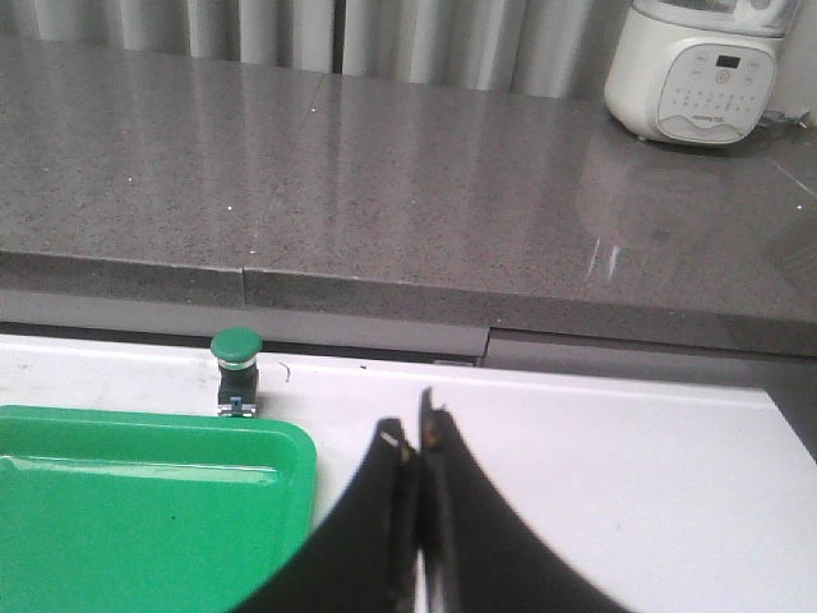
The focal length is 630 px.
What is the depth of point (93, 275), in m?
0.54
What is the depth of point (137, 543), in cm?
42.1
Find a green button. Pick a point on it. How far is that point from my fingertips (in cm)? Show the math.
Where the fingertips would meet: at (420, 464), depth ≈ 11.7 cm
Green button: at (234, 345), depth ≈ 48.7 cm
Forward = object depth - fingertip depth = 48.7 - 11.7 = 37.0 cm
Right of the fingertips ≈ -13.5 cm
Down from the fingertips ≈ 1.0 cm
Straight-line distance = √(forward² + right² + down²) = √(37.0² + (-13.5)² + 1.0²) = 39.4 cm
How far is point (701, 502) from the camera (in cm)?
50.5
